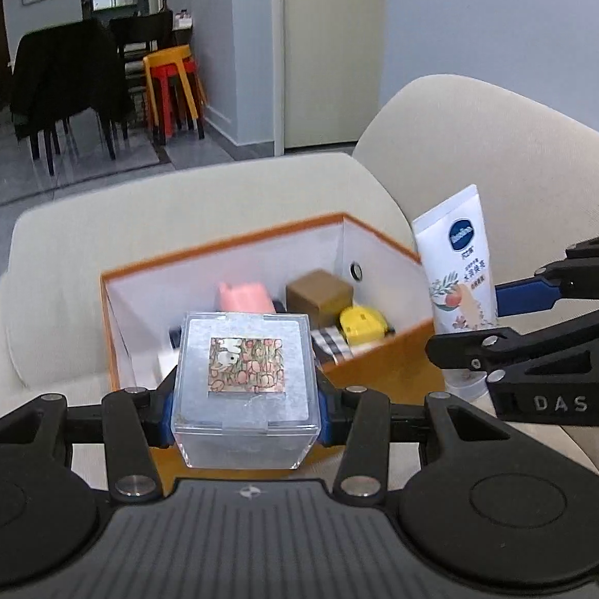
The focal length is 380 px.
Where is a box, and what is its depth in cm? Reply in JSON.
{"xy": [254, 429], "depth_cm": 9.8}
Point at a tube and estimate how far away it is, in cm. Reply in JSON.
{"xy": [451, 239], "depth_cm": 14.1}
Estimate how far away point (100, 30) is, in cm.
147.1
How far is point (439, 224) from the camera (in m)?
0.14
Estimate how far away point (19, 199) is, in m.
1.63
